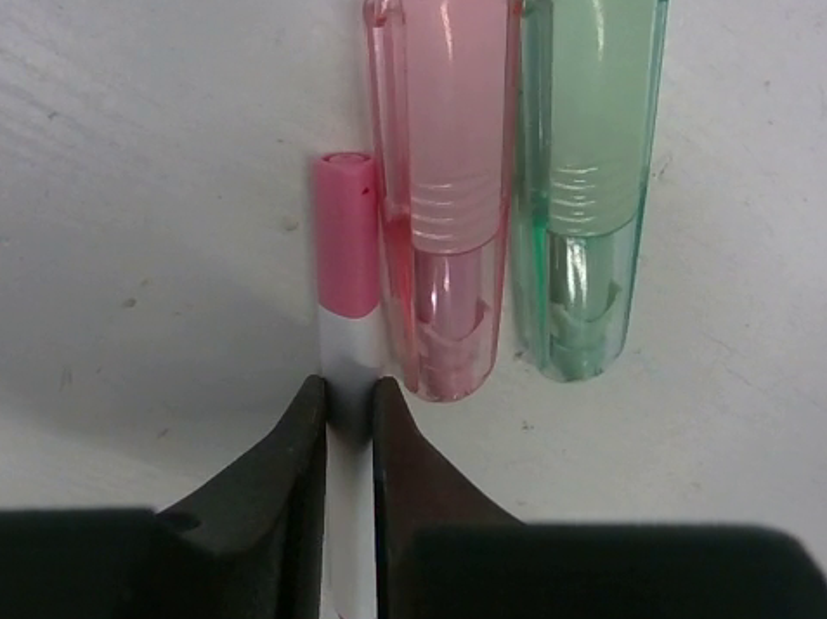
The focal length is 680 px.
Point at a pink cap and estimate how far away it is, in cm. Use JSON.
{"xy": [439, 21], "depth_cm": 11.1}
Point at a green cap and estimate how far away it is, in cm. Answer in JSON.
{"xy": [593, 9], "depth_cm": 12.1}
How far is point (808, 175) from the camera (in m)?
0.147
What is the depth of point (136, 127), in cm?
12.0
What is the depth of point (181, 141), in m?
0.122
